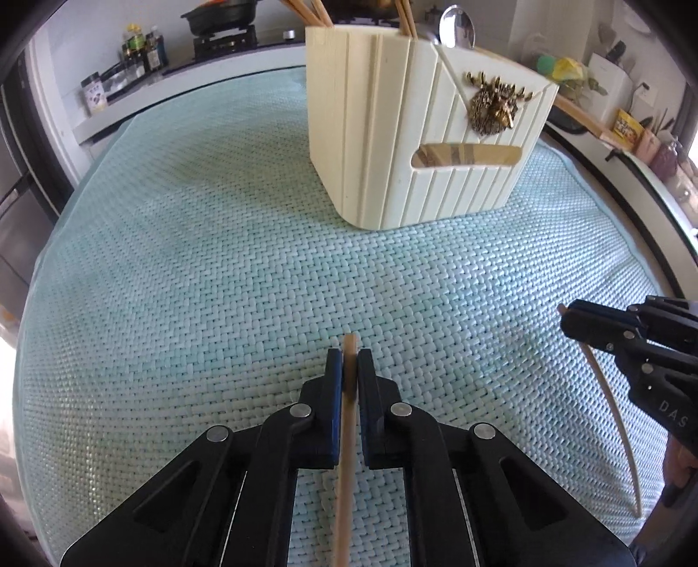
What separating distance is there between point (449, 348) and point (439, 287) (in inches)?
1.54

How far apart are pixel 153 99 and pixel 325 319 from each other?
63.4cm

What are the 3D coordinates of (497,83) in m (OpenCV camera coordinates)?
(0.079, -0.107, 0.093)

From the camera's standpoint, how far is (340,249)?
0.560 feet

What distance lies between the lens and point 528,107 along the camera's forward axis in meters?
0.111

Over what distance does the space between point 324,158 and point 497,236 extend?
0.142 metres

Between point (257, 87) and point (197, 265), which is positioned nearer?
point (197, 265)

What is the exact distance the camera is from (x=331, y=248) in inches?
6.72

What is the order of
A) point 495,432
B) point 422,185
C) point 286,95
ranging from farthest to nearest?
point 286,95 > point 422,185 > point 495,432

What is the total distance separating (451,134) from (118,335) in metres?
0.238

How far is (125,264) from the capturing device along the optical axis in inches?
6.31

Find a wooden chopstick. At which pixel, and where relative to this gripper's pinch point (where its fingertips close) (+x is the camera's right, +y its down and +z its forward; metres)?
[346,457], offset (0.000, 0.039, -0.029)

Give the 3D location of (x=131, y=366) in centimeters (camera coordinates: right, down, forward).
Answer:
(-13.1, 4.8, 12.1)

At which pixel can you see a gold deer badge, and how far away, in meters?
[495, 104], 0.105 meters

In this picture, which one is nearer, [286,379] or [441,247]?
[286,379]

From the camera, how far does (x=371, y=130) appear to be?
0.379 feet

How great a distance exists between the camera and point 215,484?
0.049 m

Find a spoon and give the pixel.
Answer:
(456, 26)

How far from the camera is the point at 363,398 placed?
87 mm

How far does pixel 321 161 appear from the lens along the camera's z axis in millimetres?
186
